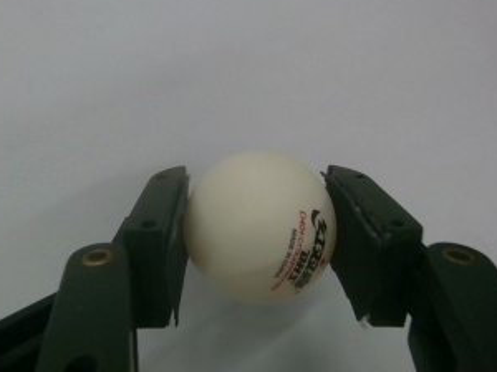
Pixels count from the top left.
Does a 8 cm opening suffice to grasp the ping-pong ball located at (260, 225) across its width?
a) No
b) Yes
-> b
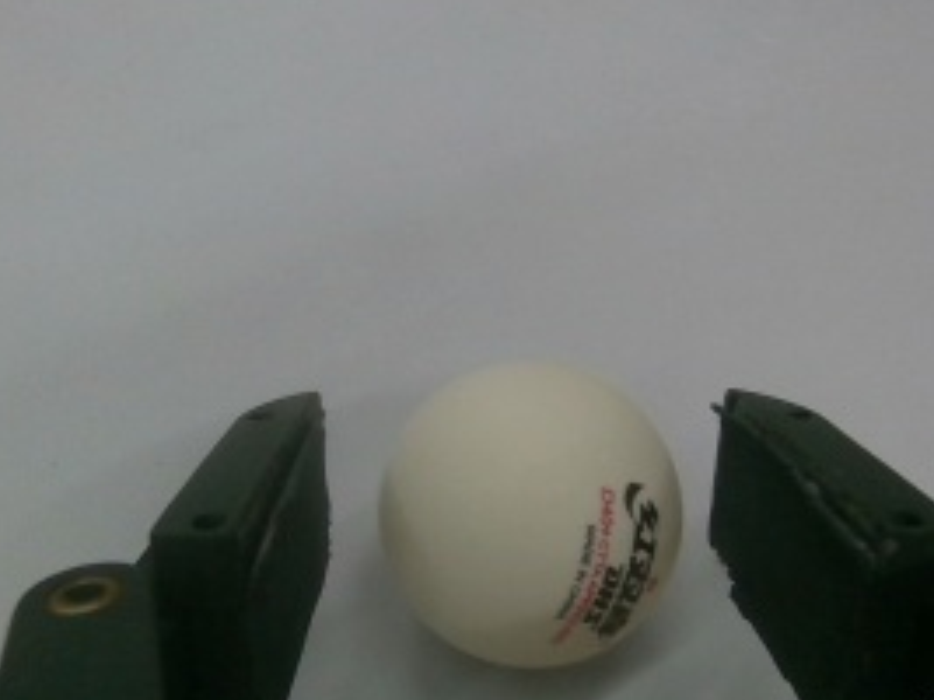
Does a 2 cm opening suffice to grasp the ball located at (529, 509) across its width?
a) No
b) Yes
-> a
